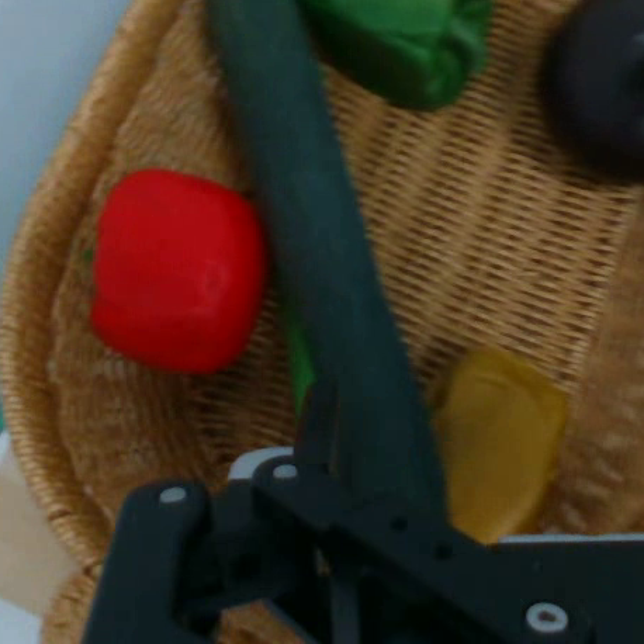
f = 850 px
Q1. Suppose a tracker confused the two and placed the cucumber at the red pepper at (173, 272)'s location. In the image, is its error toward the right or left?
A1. left

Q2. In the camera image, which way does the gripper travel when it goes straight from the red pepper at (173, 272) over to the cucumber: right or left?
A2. right

